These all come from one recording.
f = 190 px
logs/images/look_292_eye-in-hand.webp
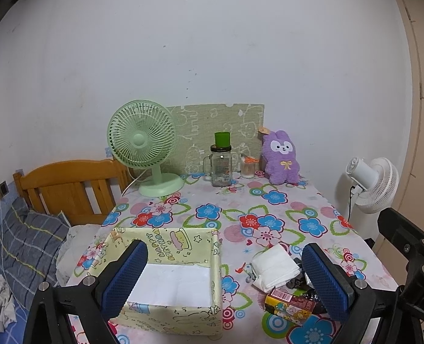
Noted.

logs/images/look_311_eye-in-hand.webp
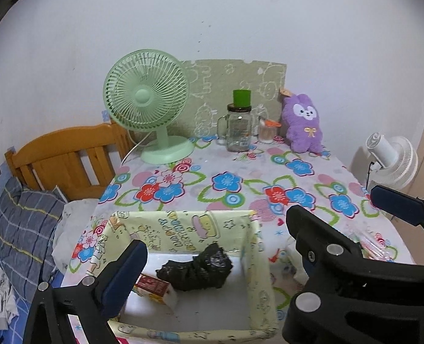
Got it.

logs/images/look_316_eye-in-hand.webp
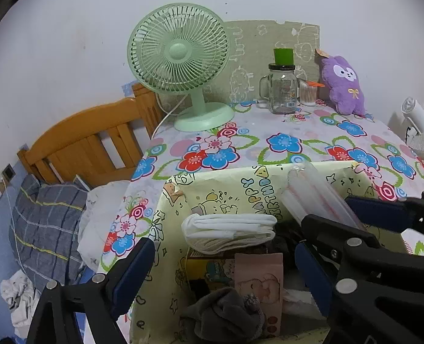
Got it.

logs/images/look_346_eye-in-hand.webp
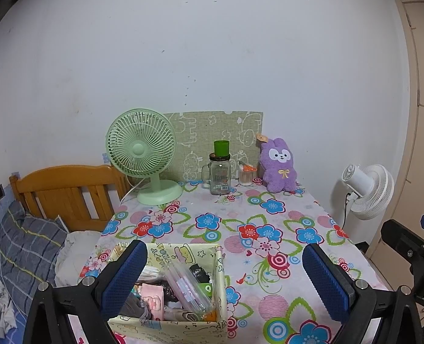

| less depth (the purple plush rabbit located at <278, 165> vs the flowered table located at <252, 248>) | the flowered table |
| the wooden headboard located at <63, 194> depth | 29 inches |
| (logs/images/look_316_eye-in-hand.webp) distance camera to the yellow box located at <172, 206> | 6 inches |
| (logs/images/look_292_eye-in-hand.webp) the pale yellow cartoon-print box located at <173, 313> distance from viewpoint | 6 inches |
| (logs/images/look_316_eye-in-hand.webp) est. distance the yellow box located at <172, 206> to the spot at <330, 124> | 18 inches |
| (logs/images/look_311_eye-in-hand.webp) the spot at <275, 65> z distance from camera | 22 inches |
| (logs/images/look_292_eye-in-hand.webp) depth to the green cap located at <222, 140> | 24 inches |
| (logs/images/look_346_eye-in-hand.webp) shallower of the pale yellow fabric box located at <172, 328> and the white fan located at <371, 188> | the pale yellow fabric box |
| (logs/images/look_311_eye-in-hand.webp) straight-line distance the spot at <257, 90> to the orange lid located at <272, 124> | 6 inches |
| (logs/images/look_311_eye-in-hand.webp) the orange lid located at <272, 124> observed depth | 22 inches |
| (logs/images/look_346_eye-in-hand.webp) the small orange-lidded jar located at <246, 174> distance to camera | 28 inches |
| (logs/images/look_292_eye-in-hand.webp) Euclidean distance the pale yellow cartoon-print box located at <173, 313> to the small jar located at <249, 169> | 24 inches |
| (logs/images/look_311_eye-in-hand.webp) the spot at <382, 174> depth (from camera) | 22 inches |
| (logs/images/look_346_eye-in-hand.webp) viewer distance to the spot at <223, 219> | 21 inches |
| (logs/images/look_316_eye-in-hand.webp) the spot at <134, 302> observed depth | 3 inches |
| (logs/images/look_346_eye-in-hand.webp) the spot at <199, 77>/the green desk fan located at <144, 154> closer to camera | the green desk fan located at <144, 154> |
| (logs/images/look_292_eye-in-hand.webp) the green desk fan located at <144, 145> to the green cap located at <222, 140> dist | 10 inches |
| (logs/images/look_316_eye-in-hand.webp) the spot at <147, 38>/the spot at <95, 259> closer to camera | the spot at <147, 38> |
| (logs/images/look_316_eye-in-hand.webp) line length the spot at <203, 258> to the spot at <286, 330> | 4 inches |
